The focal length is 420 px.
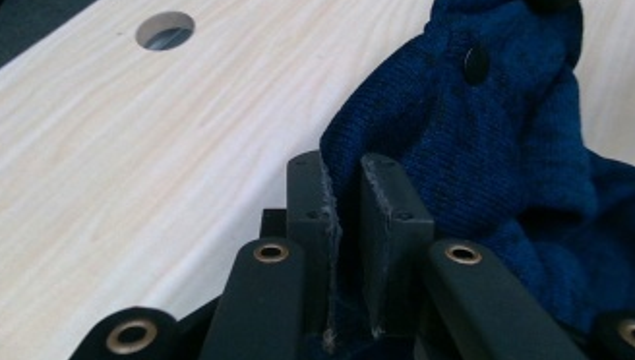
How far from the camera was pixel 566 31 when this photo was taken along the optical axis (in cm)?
16.7

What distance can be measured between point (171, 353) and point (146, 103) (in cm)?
28.1

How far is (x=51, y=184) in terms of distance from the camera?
10.62 inches

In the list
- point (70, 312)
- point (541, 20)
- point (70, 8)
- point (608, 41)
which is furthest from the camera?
point (70, 8)

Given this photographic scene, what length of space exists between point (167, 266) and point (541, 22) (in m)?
0.221

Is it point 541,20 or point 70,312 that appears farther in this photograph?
point 70,312

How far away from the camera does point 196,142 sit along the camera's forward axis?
0.284 m

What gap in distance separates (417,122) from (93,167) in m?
0.243

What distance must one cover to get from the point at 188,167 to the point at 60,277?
9.7 centimetres

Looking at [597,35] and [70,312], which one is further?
[597,35]

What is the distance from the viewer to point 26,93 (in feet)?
1.021

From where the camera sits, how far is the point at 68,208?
26.1 cm

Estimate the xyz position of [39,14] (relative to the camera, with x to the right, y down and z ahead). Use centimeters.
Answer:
(-104.6, -62.3, 150.9)

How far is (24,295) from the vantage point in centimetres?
23.4

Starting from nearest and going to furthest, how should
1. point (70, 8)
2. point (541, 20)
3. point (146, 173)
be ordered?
point (541, 20), point (146, 173), point (70, 8)

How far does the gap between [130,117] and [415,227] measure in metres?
0.275

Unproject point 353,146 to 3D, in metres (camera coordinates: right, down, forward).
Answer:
(0.008, -0.008, 0.099)

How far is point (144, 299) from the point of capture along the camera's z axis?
0.759 ft

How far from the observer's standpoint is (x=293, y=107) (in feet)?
0.978

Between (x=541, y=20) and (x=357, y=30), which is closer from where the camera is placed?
(x=541, y=20)

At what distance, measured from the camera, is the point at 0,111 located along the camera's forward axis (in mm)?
303

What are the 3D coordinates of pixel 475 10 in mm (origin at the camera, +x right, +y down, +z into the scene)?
(60, -65, 159)

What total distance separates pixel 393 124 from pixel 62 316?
0.219 metres
